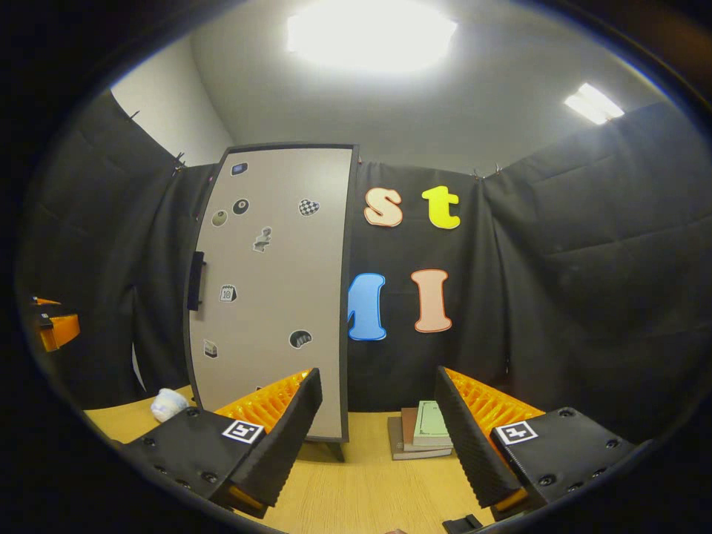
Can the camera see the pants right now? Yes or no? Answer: No
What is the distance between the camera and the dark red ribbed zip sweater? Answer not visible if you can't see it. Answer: not visible
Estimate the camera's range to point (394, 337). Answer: 0.907m
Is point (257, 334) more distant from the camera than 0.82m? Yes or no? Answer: No
